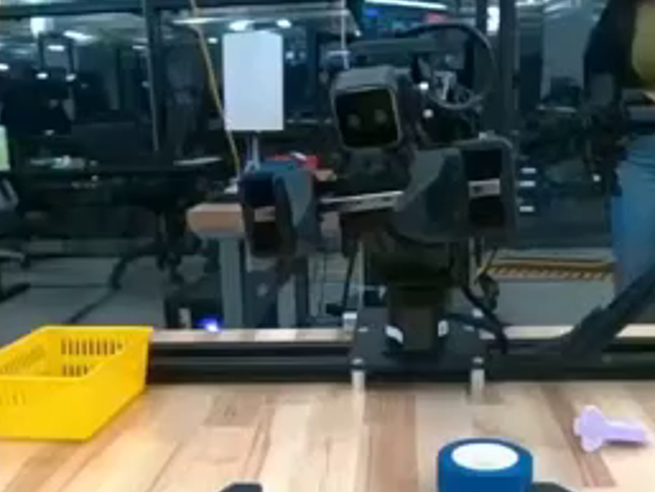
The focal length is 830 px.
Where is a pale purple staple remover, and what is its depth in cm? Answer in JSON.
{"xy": [602, 432], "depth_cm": 62.0}
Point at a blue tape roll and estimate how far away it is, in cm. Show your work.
Pixel: (482, 465)
Edge pixels: (439, 475), (531, 475)
Span in the image = 531 − 439 = 92 px
Actual span ≈ 5.7 cm
Distance = focal length × actual span ÷ span in the image = 830 × 5.7 ÷ 92 = 51.4 cm
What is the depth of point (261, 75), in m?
2.200
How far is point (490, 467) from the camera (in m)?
0.522
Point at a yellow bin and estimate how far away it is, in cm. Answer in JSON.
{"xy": [52, 386], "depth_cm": 64.1}
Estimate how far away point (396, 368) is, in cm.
74.8
